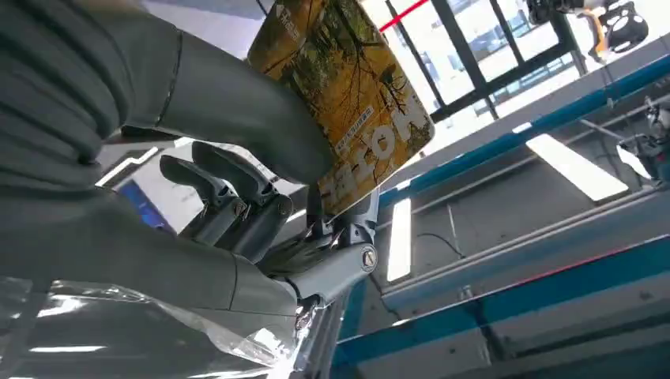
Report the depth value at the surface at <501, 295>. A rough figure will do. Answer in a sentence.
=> It's roughly 2.0 metres from the lens.
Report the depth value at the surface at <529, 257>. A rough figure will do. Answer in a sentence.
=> It's roughly 2.1 metres from the lens.
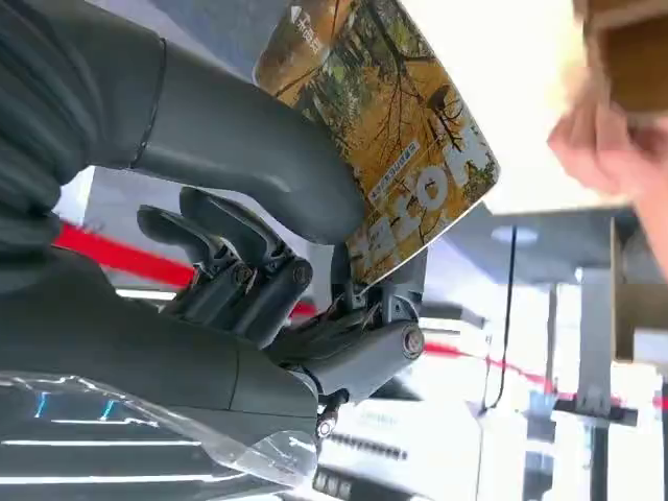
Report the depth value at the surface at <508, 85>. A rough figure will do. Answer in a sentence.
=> It's roughly 0.3 metres from the lens.
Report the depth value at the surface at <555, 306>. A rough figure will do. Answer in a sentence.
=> It's roughly 3.8 metres from the lens.
